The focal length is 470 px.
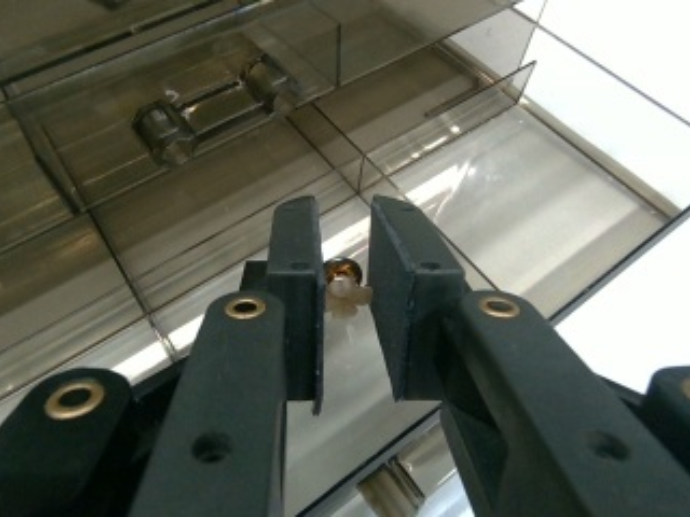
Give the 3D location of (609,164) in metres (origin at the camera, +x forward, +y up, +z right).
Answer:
(0.169, 0.033, 0.091)

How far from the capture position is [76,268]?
132mm

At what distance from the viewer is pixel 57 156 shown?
86mm

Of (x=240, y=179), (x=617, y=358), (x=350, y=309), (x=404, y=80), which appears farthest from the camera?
(x=404, y=80)

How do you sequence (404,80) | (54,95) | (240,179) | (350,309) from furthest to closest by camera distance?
(404,80), (240,179), (350,309), (54,95)

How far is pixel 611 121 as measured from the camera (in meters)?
0.182

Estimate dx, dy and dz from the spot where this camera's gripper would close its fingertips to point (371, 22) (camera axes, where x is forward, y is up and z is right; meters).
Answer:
(0.005, 0.061, 0.005)

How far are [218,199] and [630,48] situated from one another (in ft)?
0.613

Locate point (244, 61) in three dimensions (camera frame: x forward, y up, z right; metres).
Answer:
(0.099, 0.042, -0.022)

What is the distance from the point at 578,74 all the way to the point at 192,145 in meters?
0.169

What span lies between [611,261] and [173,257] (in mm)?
131

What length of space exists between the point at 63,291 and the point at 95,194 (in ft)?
0.150

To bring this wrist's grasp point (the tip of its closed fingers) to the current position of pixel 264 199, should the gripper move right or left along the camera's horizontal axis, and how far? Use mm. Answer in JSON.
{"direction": "left", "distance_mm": 28}

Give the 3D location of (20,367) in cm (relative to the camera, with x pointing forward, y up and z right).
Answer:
(11.7, -2.9, -8.5)

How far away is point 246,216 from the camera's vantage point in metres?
0.146

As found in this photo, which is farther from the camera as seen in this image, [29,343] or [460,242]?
[460,242]

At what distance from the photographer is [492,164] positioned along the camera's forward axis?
166 millimetres

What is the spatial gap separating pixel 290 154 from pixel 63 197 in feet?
0.267

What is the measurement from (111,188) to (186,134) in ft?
0.073

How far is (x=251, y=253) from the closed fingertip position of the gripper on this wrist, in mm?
40

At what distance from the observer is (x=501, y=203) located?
15.7 centimetres

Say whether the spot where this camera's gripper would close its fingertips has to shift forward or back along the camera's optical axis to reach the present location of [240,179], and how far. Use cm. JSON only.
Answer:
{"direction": "forward", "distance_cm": 4.2}

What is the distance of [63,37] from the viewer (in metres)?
0.072

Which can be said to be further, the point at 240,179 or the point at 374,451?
the point at 240,179

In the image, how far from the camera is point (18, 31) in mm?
68

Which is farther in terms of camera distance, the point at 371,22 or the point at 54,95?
the point at 371,22

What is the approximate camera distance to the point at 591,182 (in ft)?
0.538
